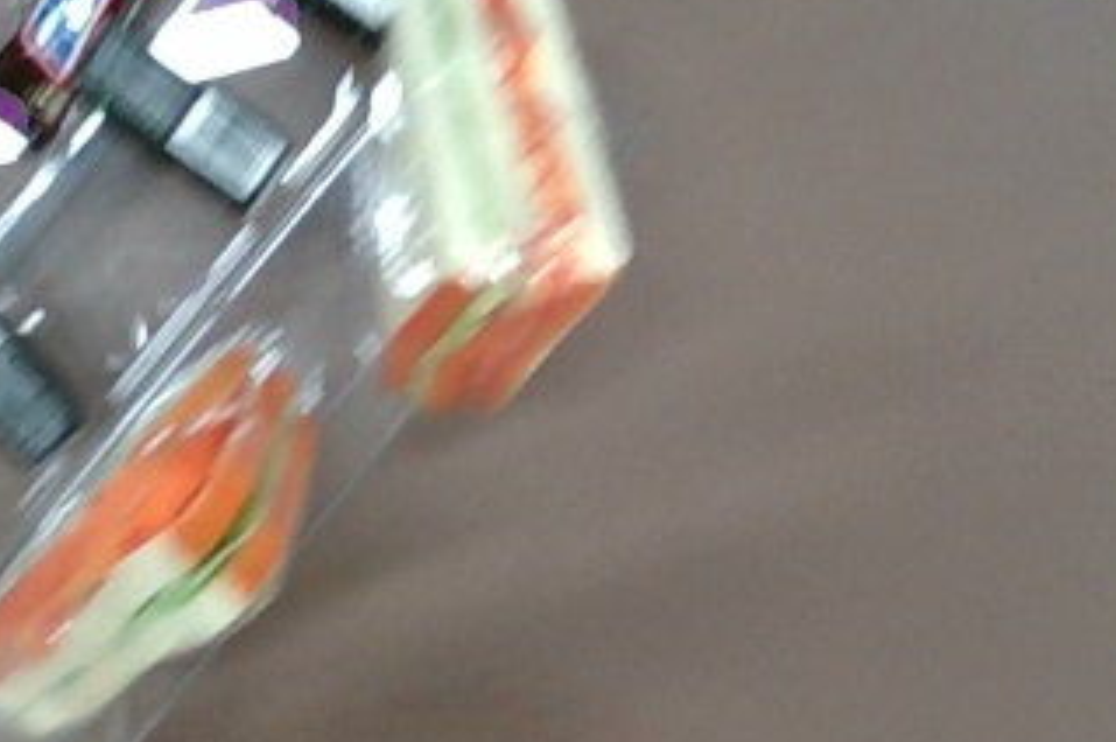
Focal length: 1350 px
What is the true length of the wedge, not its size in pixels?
about 14.6 cm
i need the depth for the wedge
about 36.8 cm
